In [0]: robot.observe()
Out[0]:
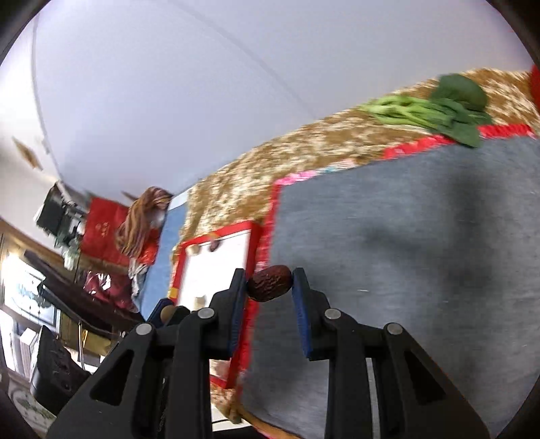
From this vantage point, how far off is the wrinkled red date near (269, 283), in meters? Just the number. 0.111
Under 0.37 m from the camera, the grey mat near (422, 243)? Yes.
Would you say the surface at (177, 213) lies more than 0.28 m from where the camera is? Yes.
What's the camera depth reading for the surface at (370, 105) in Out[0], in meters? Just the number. 0.250
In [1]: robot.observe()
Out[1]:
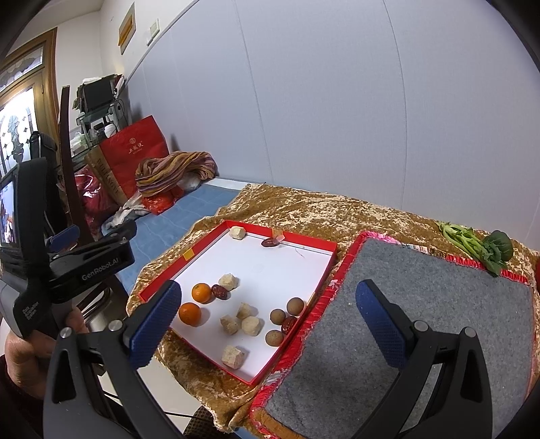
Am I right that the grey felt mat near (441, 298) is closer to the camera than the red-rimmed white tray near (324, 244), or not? Yes.
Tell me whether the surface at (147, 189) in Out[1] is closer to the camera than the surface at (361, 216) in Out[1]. No.
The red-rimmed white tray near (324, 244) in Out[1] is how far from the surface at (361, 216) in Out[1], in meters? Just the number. 0.130
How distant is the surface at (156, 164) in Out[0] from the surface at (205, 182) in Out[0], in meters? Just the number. 0.202
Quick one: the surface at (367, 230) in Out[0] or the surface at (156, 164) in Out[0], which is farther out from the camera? surface at (156, 164) in Out[0]
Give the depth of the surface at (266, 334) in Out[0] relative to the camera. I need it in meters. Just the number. 0.239
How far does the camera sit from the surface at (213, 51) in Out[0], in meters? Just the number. 0.242
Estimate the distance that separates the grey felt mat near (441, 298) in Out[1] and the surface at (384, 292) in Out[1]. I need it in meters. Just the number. 0.103
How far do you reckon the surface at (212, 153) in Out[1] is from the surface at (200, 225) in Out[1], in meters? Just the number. 0.371
